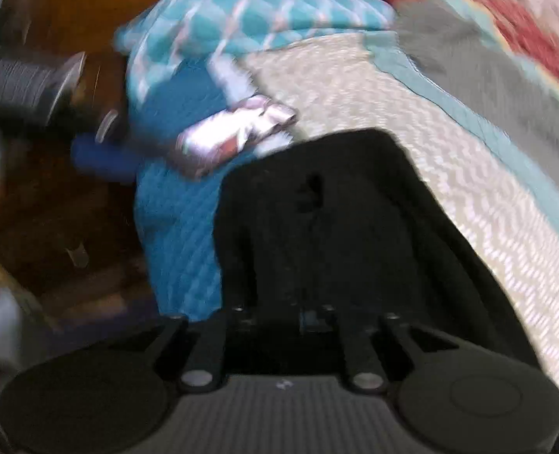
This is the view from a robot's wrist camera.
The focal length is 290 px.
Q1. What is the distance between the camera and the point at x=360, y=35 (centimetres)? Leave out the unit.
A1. 55.8

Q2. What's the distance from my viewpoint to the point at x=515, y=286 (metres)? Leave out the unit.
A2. 0.230

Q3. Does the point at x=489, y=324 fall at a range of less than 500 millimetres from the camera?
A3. yes

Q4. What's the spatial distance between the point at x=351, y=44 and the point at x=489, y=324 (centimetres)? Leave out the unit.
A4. 61.5

